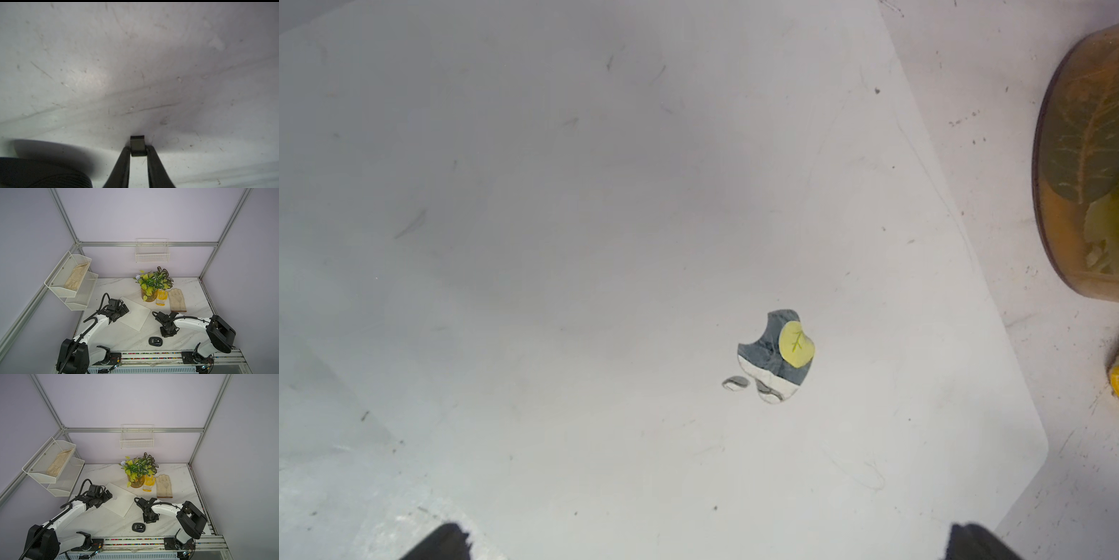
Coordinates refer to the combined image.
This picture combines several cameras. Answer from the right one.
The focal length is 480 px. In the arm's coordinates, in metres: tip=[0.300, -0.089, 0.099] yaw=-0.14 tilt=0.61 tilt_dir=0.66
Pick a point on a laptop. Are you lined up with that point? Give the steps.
Laptop: pixel (597, 190)
Where the gripper would land if lowered vertically: (621, 432)
Gap right in the image ≈ -0.007 m
Gap up in the image ≈ 0.075 m
Image right, in the arm's axes = (cos(yaw), sin(yaw)) = (cos(-0.14), sin(-0.14)) = (0.990, -0.140)
Image up, in the arm's axes = (-sin(yaw), cos(yaw)) = (0.140, 0.990)
Move = gap right × image right + gap up × image up = -0.007 × (0.990, -0.140) + 0.075 × (0.140, 0.990) = (0.004, 0.075) m
Target = tip + move = (0.300, -0.089) + (0.004, 0.075) = (0.304, -0.014) m
Length of the move = √(0.004² + 0.075²) = 0.075 m
Lined up (within 0.02 m)? 0.075 ≥ 0.02, so no
